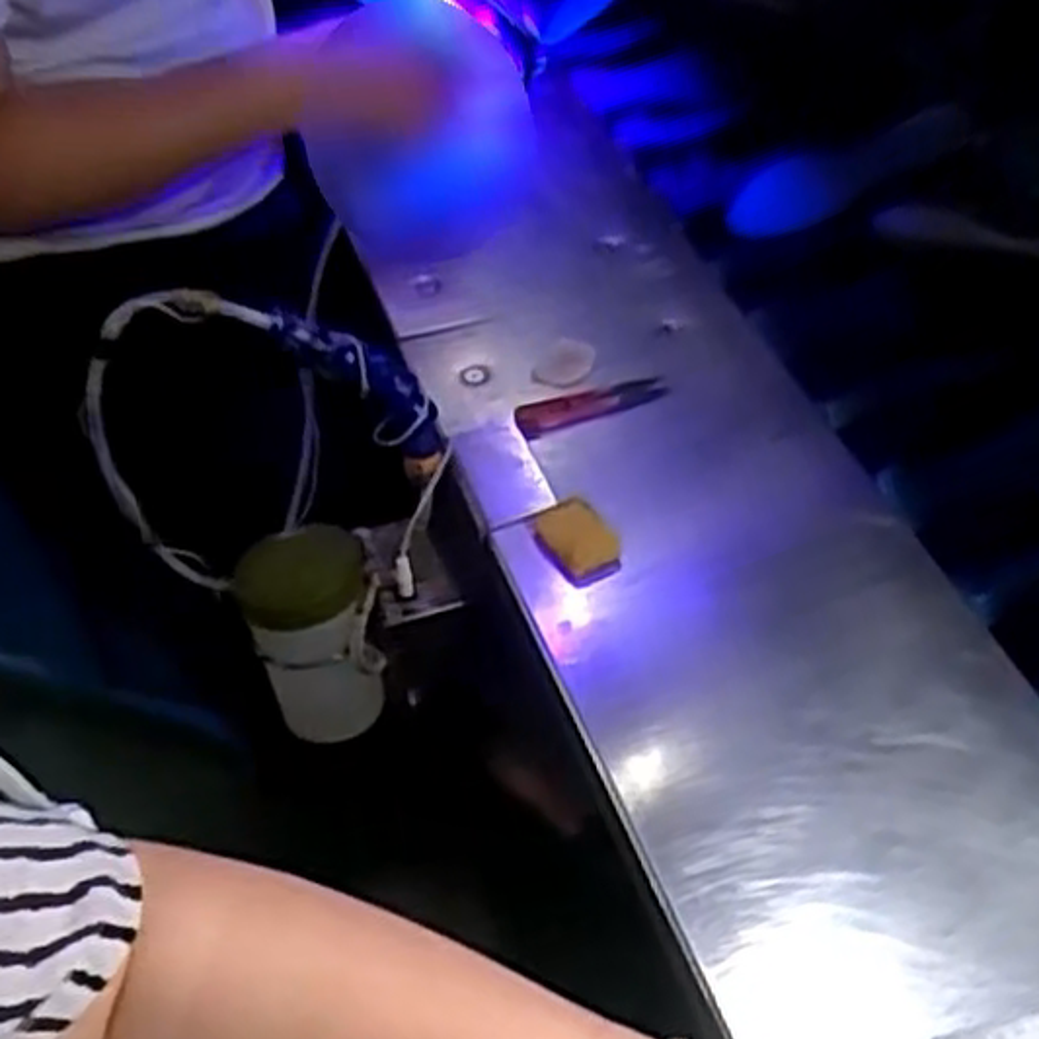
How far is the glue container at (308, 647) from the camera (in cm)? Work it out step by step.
Edges: (282, 531), (356, 738)
True size ~ 13.9 cm
Apparent size = sqrt((356 - 282)**2 + (738 - 531)**2) = 220 px
Focal length ~ 1240 px
Depth = focal length * true size / apparent size = 1240 * 13.9 / 220 = 78.3 cm
